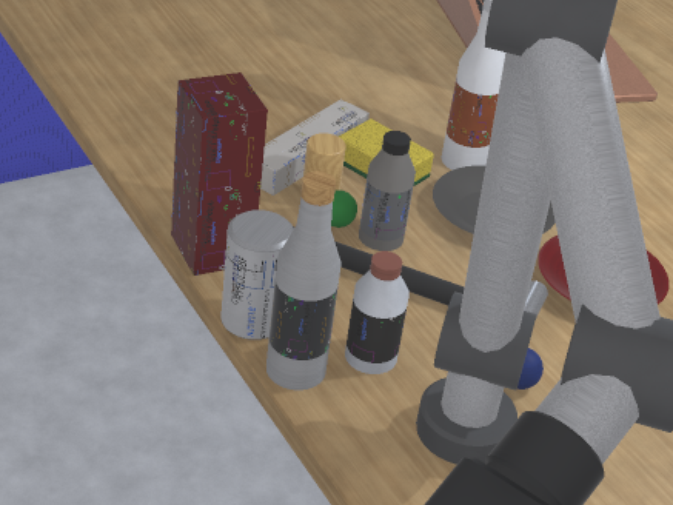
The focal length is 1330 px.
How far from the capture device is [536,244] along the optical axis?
1069 mm

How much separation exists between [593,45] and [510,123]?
112 mm

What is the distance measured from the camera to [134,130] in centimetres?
163.8

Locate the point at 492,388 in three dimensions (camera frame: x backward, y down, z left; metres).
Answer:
(-1.217, 0.125, -0.143)

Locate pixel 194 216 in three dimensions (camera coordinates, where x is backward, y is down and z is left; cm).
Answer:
(-138.7, -3.8, 14.7)

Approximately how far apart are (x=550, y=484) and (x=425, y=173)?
0.838m

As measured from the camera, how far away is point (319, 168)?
1.510m

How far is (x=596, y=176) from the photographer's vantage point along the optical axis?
0.855m

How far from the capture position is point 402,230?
1495 mm

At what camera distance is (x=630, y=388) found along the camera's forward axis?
2.765 feet

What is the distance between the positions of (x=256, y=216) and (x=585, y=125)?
0.526 meters

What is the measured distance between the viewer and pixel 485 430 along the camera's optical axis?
124.4 cm

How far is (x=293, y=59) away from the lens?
181.7 cm

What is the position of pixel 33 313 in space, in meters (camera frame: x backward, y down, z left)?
(-2.459, 0.112, 0.557)

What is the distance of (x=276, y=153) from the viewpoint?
156.8cm

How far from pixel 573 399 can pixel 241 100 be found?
0.610 meters
